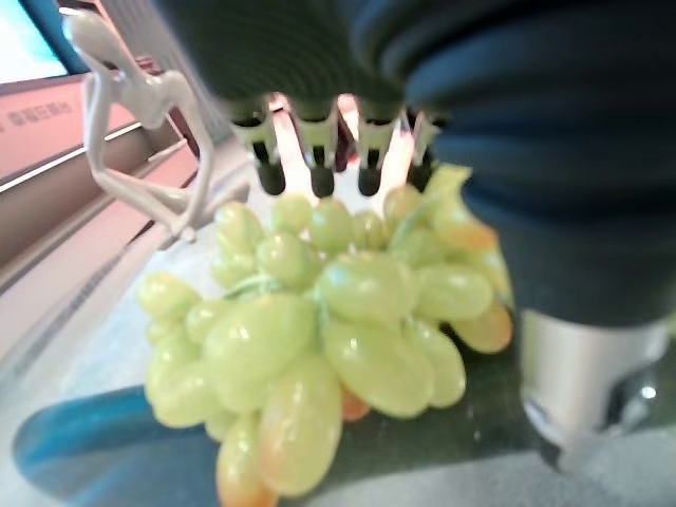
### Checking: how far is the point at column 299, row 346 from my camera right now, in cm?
I'd say 10.4 centimeters.

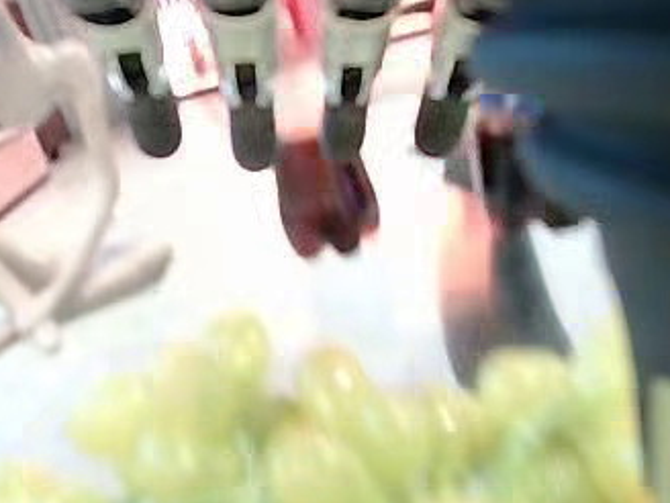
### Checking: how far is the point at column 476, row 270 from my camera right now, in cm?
I'd say 33.5 centimeters.

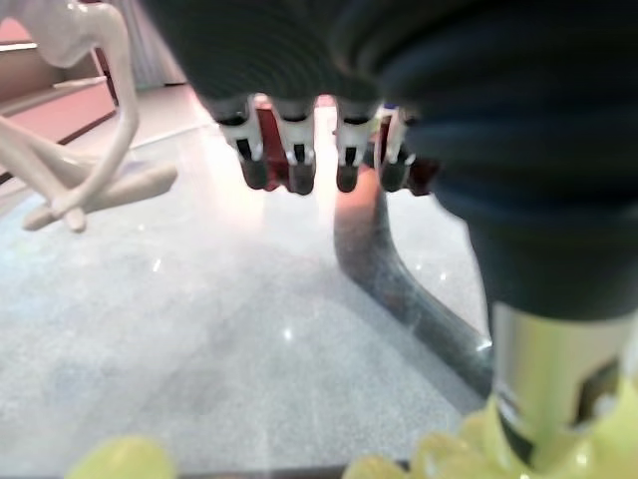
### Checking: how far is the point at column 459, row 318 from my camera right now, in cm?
I'd say 16.6 centimeters.

